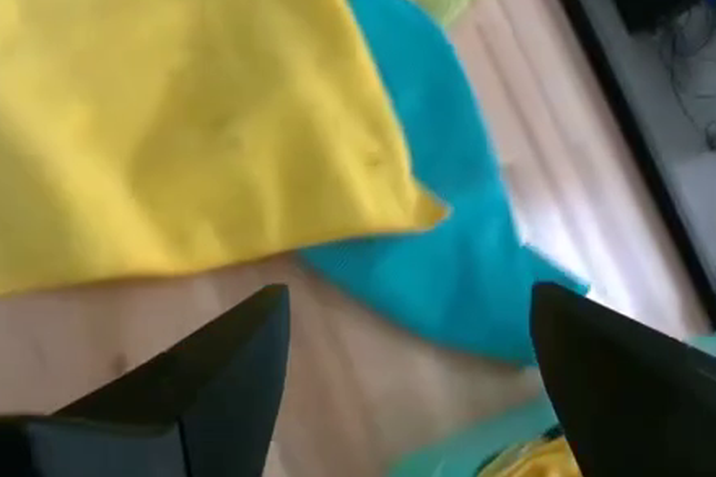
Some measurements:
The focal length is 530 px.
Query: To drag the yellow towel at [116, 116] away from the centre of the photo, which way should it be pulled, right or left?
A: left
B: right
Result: A
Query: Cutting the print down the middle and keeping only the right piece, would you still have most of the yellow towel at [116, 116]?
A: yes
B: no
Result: B
